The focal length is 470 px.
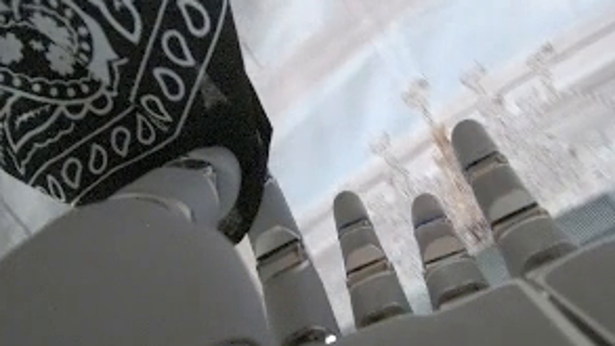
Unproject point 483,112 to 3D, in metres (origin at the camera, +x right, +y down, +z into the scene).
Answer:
(0.154, -0.048, 0.405)

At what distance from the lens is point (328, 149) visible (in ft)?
1.348

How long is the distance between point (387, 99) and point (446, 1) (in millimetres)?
82

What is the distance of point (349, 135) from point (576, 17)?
19.4cm

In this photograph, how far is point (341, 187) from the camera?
1.401 feet

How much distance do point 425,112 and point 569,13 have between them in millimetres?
126

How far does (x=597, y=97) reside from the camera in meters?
0.395

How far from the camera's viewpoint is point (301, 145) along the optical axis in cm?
40.7

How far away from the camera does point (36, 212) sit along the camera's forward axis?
0.519 metres

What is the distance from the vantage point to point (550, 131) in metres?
0.413

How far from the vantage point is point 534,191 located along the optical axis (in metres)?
0.444

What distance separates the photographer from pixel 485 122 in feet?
1.349

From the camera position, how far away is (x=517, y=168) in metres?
0.433

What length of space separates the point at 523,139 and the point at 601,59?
82mm

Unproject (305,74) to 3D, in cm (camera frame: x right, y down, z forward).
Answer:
(-0.1, -7.1, 37.8)

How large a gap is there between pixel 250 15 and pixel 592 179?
34.1 centimetres

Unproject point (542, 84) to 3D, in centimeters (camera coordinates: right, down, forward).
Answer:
(19.8, -6.7, 39.1)
